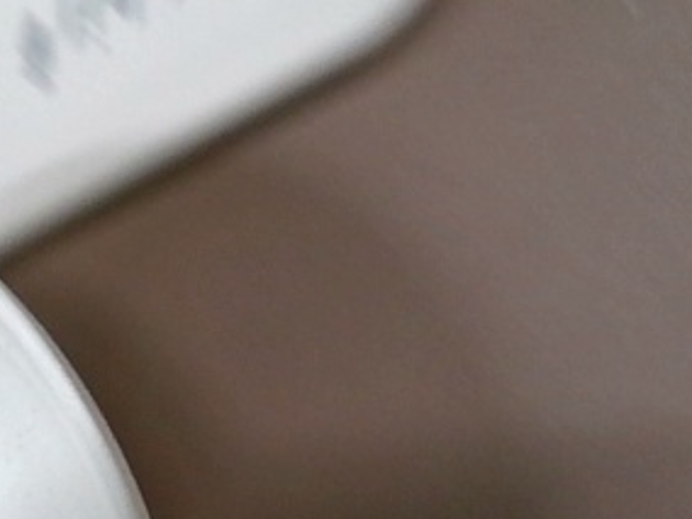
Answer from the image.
Operator: So how far away from us is point (617, 300) in this picture? Answer in a sentence.
Robot: It's 186 millimetres away.
Operator: Length of the straight line joining point (624, 186) and point (298, 391)? Tell me briefly.
Robot: ~79 millimetres
Operator: Let me check the distance from point (622, 493) to point (271, 432). Tell me briefly.
Robot: About 75 millimetres apart.
Operator: Checking: how far is point (298, 391) from my camera right now? Answer in a sentence.
Robot: Point (298, 391) sits about 208 millimetres away.
Operator: Point (271, 432) — depth? Tell me briefly.
Robot: Roughly 210 millimetres from the viewpoint.
Operator: If you stretched a string from point (576, 62) straight to point (617, 300), how long would it be? Answer in a sentence.
Robot: It's about 46 millimetres.
Operator: What's the depth to point (359, 32)? Tell me briefly.
Robot: Somewhere near 203 millimetres.
